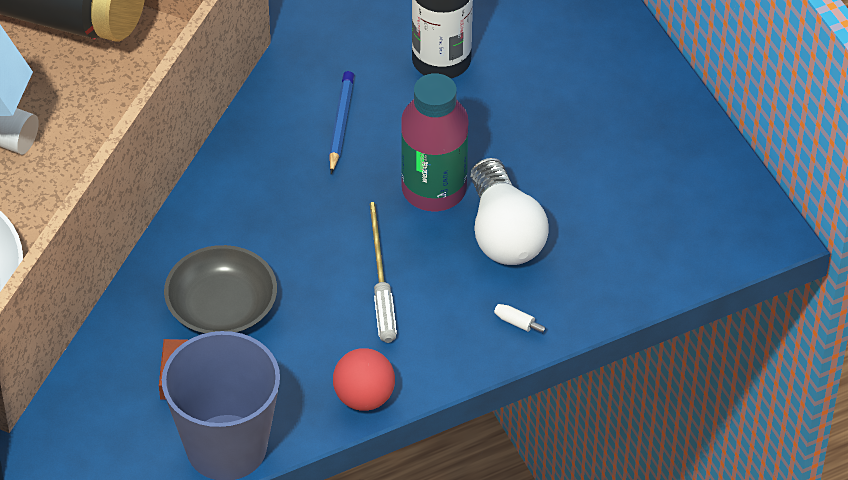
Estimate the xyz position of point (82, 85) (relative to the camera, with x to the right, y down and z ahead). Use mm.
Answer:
(-257, -116, 2247)

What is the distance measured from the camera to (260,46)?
2260 mm

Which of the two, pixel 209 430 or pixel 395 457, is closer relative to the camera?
pixel 209 430

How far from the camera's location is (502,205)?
6.929 feet

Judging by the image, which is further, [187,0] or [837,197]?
[187,0]

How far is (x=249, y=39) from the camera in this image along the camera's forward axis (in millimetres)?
2232

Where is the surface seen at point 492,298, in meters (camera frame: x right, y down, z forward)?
(0.049, 0.042, 2.125)

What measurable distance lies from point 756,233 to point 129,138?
1.505 feet

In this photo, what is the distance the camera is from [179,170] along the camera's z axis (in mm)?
2187

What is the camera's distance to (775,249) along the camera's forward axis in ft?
7.068

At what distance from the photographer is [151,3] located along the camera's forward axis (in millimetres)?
2292

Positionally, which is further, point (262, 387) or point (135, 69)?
point (135, 69)

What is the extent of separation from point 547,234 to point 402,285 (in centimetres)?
11.0

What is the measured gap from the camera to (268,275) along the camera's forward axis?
83.33 inches

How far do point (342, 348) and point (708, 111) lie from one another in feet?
1.147

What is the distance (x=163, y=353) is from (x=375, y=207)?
20.3cm

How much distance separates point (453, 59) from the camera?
7.350 ft
